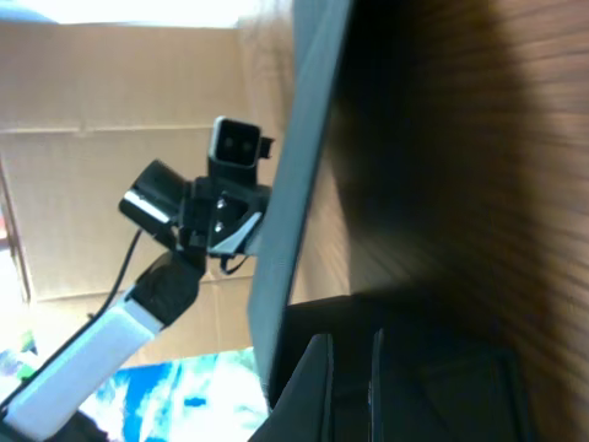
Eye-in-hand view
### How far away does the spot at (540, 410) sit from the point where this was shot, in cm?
11.7 cm

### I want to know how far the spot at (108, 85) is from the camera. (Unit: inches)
35.2 in

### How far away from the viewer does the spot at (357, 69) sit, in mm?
221 mm

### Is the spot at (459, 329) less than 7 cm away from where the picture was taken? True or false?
false

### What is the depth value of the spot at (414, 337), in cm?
16.3 cm

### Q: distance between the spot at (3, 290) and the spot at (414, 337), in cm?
109.8 cm

